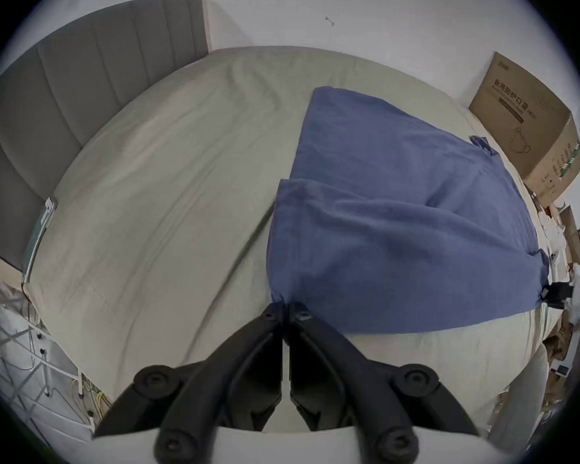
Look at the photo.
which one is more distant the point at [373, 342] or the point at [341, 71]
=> the point at [341, 71]
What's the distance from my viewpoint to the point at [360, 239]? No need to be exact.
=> 155 mm
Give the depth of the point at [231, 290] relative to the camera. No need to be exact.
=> 129 mm
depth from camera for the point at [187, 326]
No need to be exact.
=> 113 mm
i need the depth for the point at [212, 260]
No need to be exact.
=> 138 mm
